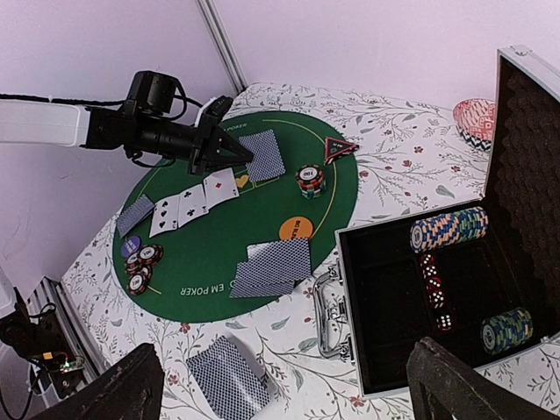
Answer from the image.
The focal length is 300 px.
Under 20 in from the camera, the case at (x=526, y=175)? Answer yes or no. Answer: Yes
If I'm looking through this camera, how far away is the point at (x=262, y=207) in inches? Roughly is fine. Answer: 19
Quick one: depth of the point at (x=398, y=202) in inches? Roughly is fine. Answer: 16
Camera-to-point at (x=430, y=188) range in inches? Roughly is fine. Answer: 16
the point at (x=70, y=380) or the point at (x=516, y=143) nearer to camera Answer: point at (x=516, y=143)
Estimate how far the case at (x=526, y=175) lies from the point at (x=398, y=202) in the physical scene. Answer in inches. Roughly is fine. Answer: 8
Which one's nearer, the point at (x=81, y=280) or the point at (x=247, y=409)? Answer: point at (x=247, y=409)
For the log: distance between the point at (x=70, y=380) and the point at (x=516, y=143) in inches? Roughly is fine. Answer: 27
